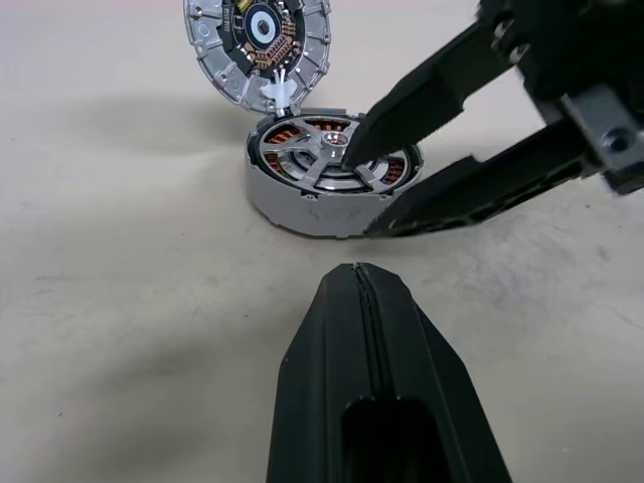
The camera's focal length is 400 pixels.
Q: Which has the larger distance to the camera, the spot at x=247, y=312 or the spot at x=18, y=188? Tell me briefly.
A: The spot at x=18, y=188.
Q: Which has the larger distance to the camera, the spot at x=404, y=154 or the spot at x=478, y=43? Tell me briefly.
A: The spot at x=404, y=154.
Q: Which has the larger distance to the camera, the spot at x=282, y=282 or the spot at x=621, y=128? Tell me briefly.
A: The spot at x=282, y=282.
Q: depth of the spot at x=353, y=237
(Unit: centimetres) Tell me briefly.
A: Maybe 19.8 cm.
